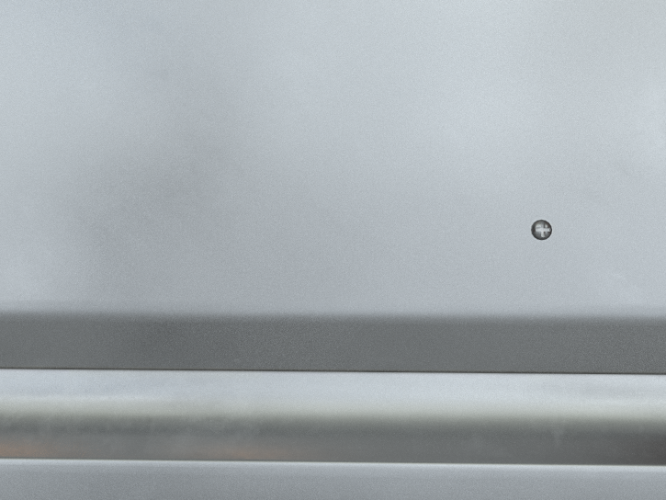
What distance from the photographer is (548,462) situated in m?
0.33

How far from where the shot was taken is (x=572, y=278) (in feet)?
1.11

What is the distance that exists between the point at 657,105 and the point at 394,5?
0.39ft

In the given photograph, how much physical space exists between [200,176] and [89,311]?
0.07 metres

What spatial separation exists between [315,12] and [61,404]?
197 millimetres

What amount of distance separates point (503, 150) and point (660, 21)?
0.09 metres

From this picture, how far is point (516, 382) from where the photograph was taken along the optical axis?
35cm

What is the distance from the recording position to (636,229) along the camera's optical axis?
338 millimetres

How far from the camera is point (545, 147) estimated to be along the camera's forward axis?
0.34 meters

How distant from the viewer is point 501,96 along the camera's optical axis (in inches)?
13.3

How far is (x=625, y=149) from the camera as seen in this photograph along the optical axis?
1.11 ft

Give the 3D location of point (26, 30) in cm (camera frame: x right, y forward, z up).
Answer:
(-13, 34, 9)

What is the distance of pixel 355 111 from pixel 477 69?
5cm

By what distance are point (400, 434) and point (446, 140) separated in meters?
0.12

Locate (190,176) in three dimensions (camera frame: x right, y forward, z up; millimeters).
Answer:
(-60, 338, 31)

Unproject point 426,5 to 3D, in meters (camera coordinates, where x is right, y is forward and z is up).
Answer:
(0.04, 0.34, 0.10)

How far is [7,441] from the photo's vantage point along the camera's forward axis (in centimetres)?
33

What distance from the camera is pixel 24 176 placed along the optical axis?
1.11 ft
